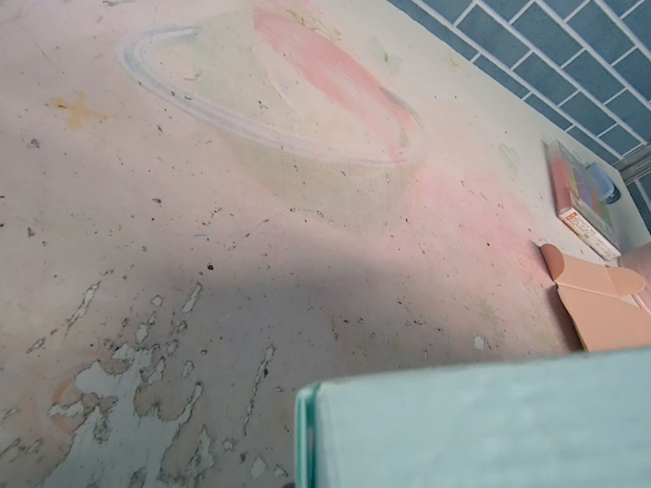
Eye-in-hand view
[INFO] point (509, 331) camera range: 13.1 inches
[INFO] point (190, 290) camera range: 7.6 inches
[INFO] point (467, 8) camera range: 22.4 inches
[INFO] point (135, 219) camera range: 7.6 inches
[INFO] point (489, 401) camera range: 2.7 inches
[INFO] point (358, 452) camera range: 2.5 inches
